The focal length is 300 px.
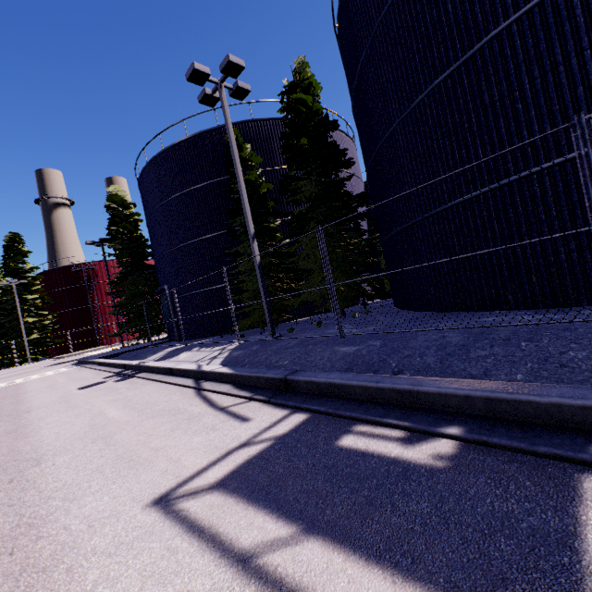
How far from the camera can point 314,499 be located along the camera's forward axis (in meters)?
2.22

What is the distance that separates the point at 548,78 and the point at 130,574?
9.41m

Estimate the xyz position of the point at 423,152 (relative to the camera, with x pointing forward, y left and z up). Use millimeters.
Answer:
(8508, -3656, 4134)

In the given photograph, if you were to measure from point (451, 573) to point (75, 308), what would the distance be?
51.1 m

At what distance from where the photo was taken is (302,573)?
1.65 metres

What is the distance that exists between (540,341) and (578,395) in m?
2.68

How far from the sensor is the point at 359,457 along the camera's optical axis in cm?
263

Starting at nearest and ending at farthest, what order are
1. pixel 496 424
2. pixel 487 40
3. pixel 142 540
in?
pixel 142 540
pixel 496 424
pixel 487 40

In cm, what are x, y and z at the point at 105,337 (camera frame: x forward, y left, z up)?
(4222, 2711, -587)

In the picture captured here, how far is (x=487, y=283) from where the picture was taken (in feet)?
24.5

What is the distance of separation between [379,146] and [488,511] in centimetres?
1113

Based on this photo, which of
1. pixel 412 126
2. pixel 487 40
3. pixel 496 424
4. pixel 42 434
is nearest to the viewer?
pixel 496 424

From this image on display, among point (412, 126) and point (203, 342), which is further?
point (203, 342)

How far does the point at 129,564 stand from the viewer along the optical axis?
196 cm

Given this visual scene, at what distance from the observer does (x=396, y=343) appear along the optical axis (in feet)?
20.5

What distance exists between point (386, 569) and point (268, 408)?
113 inches

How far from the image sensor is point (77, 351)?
41.6m

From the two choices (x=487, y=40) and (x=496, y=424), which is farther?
(x=487, y=40)

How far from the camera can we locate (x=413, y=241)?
32.0 feet

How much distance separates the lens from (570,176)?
5809 mm

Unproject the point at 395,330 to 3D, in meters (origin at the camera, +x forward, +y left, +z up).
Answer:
(7.63, -2.56, -0.89)

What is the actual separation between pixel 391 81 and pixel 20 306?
46.1 metres

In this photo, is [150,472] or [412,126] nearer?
[150,472]
